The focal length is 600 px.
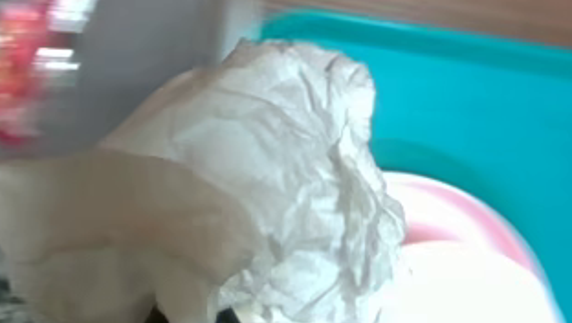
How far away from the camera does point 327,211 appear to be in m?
0.118

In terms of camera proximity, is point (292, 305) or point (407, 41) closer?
point (292, 305)

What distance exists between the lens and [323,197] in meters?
0.117

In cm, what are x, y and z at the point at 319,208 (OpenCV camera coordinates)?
(0.6, 0.9, 11.7)

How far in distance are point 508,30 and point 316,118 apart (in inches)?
11.17

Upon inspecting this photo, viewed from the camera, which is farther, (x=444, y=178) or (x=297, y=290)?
(x=444, y=178)

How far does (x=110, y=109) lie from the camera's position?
33.1 cm

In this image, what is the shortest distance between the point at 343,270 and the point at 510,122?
10.90 inches

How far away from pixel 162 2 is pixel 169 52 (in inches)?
1.13

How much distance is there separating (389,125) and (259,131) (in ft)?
0.834

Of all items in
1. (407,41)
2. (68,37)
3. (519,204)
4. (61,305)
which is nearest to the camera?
(61,305)

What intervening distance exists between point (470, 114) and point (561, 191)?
0.070 meters

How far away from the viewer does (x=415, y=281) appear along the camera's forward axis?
0.331 meters

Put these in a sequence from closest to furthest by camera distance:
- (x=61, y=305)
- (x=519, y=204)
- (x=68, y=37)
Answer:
(x=61, y=305), (x=68, y=37), (x=519, y=204)

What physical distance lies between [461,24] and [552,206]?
11.9 centimetres

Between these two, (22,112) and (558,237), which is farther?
(558,237)

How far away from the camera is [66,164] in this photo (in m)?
0.103

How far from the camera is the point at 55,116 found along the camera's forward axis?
327 mm

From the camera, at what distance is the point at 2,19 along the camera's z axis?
0.314 metres

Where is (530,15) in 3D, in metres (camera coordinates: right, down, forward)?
(0.141, -0.086, 0.365)

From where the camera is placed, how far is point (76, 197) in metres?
0.101

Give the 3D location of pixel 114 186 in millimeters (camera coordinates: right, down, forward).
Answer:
(-30, 4, 102)

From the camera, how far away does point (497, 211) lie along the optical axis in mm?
372
